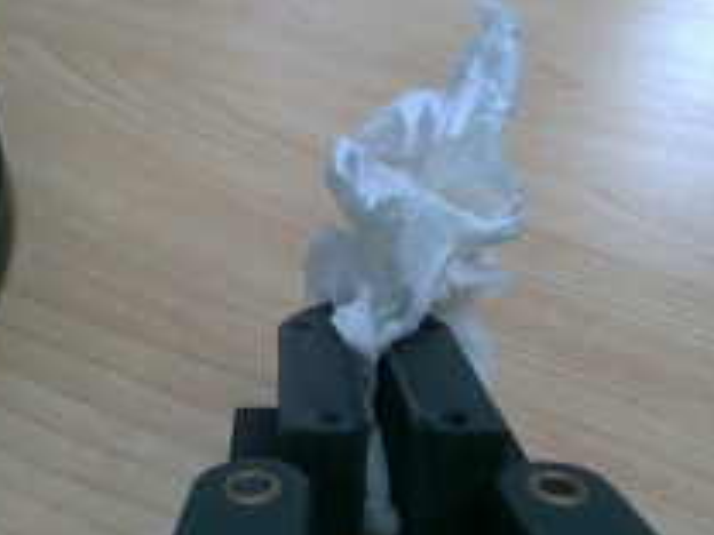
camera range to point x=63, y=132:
24 cm
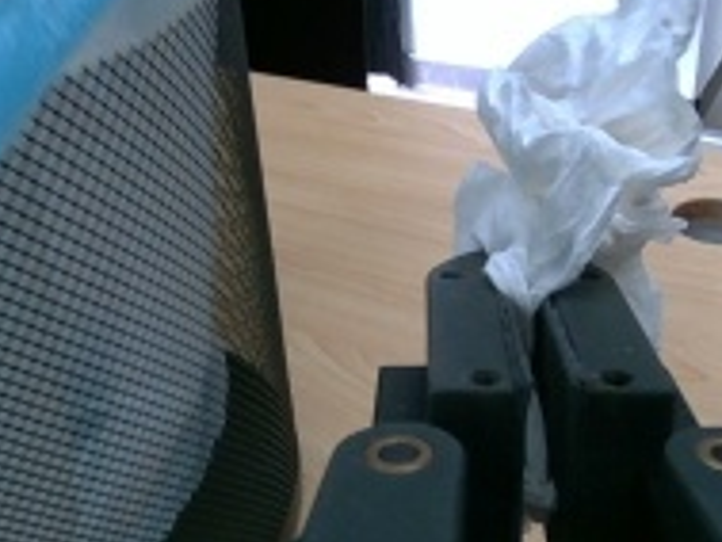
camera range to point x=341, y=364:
41 cm
